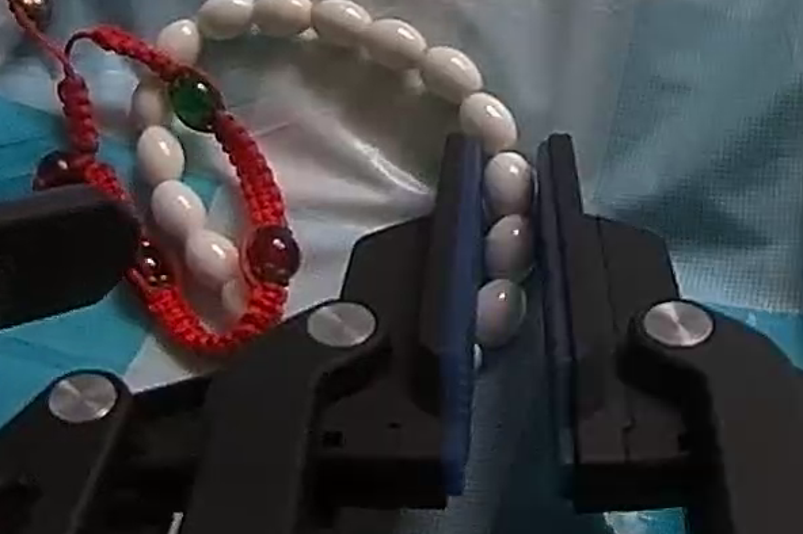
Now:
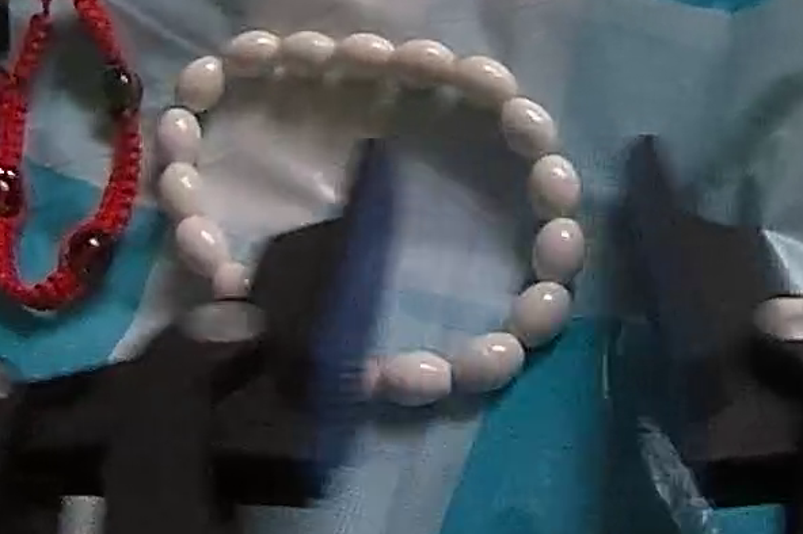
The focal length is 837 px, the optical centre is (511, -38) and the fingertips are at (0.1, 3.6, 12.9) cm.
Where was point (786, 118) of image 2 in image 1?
out of view
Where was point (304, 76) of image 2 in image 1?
[337, 46]
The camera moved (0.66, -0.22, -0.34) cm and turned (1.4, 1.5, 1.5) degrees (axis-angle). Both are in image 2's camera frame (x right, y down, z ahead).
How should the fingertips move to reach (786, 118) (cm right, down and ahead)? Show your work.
Match in image 1: out of view, so can't triangulate
Depth by eye ≈ 11.9 cm
Right of the camera ≈ 4.1 cm
Down from the camera ≈ 2.3 cm
From the fingertips = (right, down, depth) - fingertips = (4.1, 2.3, 11.9) - (0.1, 3.6, 12.9) = (4.0, -1.3, -1.0) cm
Between the fingers? maybe
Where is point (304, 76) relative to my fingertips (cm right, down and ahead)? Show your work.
Match in image 1: (337, 46)
Lens distortion: too large to triangulate
Depth by eye ≈ 13.5 cm
Right of the camera = (x - centre x) · depth / focal length = (304 - 511) · 13.5 / 837 = -3.3 cm
Down from the camera = (y - centre y) · depth / focal length = (76 - (-38)) · 13.5 / 837 = 1.8 cm
From the fingertips = (right, down, depth) - fingertips = (-3.3, 1.8, 13.5) - (0.1, 3.6, 12.9) = (-3.4, -1.8, 0.6) cm
Between the fingers? maybe
